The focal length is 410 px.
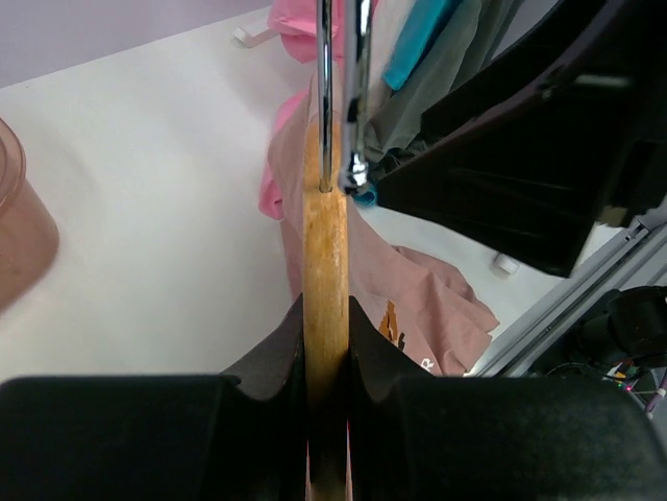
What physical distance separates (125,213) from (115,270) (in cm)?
8.3

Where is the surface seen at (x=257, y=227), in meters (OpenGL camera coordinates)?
(-0.106, 0.037, -0.558)

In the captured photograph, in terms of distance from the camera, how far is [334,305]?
0.325 ft

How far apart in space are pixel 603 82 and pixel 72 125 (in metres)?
0.668

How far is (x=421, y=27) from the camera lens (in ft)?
1.283

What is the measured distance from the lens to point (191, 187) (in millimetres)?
568

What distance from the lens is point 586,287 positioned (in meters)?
0.604

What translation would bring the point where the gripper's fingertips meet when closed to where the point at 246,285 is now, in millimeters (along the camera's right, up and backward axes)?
(-111, -20, -371)

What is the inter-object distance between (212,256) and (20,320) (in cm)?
22.4

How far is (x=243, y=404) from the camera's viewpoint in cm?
4.3

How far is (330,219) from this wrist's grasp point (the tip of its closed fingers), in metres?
0.056

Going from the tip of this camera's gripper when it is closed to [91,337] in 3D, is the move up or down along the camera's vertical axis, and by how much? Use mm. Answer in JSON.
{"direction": "down", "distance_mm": 77}

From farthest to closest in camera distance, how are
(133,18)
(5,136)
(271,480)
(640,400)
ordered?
1. (133,18)
2. (5,136)
3. (271,480)
4. (640,400)

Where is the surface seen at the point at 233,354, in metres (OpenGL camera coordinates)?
(-0.120, -0.118, -0.481)

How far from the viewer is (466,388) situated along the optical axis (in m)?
0.034

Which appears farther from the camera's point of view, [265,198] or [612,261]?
[612,261]

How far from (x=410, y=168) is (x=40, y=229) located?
45.7cm

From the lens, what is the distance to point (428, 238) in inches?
23.28

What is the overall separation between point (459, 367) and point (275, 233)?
0.957ft

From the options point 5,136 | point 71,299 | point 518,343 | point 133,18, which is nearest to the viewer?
point 5,136

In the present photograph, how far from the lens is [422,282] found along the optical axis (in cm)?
52.7

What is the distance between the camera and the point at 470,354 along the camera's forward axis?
0.493 metres

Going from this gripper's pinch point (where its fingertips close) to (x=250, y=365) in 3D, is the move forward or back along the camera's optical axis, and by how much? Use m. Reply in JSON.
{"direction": "back", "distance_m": 0.065}

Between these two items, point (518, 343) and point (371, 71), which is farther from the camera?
point (518, 343)

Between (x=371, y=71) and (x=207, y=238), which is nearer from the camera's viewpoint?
(x=371, y=71)

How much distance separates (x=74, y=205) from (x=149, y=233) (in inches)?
4.22

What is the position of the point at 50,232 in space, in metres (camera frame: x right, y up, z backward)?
(-0.340, 0.026, -0.480)
